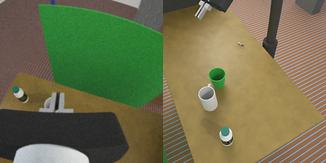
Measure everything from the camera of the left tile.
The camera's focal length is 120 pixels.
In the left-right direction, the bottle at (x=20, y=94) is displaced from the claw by 0.203 m to the left.
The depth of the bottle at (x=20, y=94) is 0.490 m.
